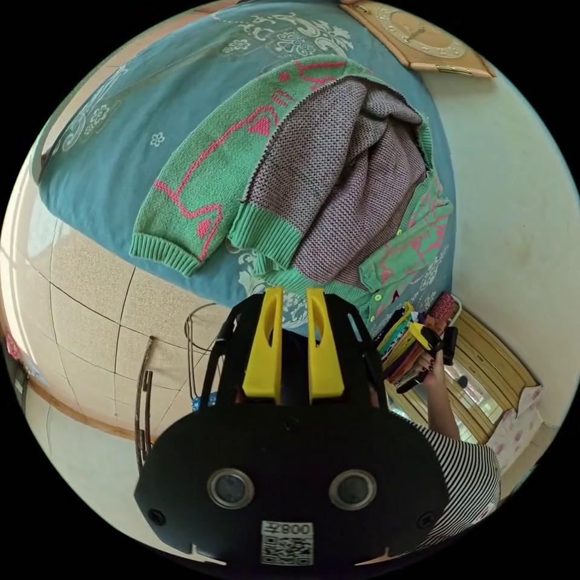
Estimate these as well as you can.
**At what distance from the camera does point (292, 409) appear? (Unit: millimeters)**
51mm from the camera.

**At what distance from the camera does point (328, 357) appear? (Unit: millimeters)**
75mm from the camera.

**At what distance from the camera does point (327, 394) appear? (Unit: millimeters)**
62mm from the camera.

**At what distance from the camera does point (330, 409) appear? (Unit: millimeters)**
51mm from the camera.

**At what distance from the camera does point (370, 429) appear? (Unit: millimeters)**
43mm from the camera.

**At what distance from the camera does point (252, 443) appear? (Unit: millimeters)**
41mm from the camera.

